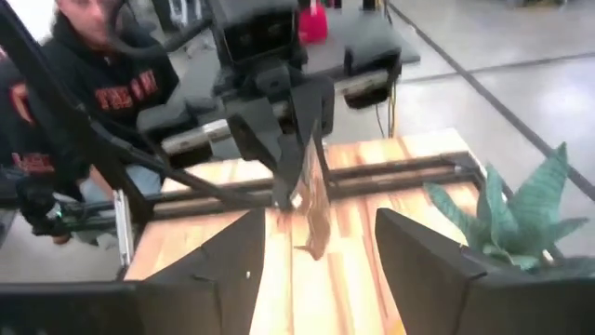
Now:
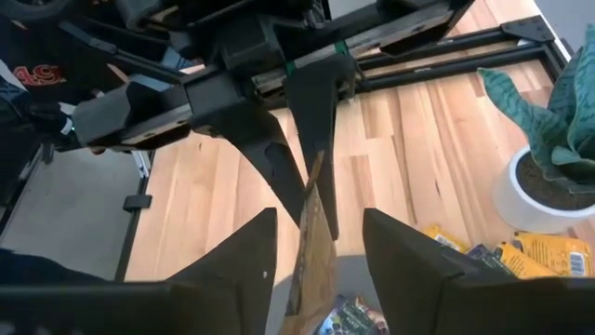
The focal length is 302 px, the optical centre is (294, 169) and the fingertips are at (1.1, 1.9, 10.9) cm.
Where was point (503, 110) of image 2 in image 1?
[445, 214]
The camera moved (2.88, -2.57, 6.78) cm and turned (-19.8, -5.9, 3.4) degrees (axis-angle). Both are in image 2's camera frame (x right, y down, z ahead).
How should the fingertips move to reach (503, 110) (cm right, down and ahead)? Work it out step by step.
Match in image 1: (445, 214)
Lens distortion: small, but there's too little parallax to triangulate reliably
Estimated depth ≈ 27.2 cm
Right of the camera ≈ 19.0 cm
Down from the camera ≈ -5.4 cm
From the fingertips = (right, down, depth) - fingertips = (19.0, -5.4, 27.2) - (1.1, 1.9, 10.9) = (17.9, -7.3, 16.3) cm
Between the fingers? no
